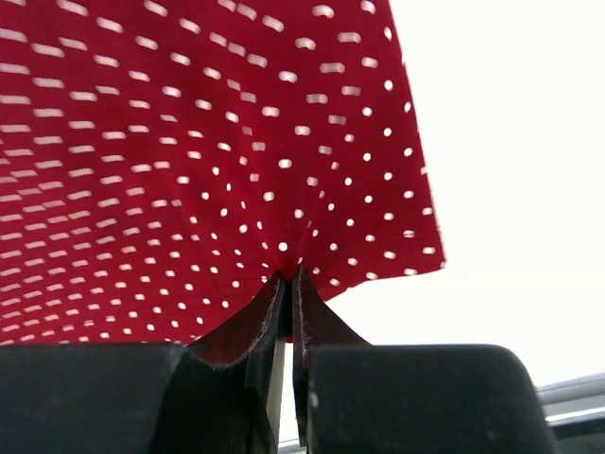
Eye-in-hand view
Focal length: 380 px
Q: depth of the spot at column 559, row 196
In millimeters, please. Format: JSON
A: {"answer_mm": 183}
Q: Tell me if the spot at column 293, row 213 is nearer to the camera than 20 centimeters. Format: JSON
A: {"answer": true}
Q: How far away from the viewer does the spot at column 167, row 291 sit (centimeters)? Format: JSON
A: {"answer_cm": 19.7}
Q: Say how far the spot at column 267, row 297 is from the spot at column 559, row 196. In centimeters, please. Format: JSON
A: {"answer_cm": 16.0}
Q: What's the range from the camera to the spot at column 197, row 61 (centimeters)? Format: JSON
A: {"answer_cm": 14.1}
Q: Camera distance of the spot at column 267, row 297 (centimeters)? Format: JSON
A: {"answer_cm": 11.0}
